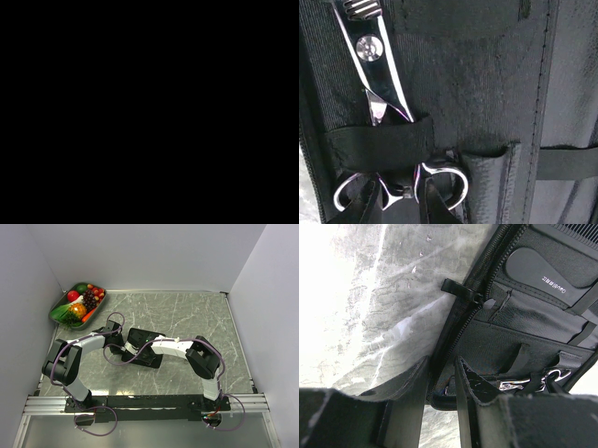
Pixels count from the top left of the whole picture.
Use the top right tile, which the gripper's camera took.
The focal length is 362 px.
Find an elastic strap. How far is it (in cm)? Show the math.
Pixel: (379, 146)
Edge pixels: (333, 153), (433, 141)
Span in pixels = √((433 − 333)² + (153 − 141)²) = 101 px
Physical span ≈ 3.8 cm
Distance from the camera = focal length × physical span ÷ span in pixels = 362 × 3.8 ÷ 101 = 13.6 cm
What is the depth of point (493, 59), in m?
0.120
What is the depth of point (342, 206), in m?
0.148
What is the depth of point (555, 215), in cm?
17.5
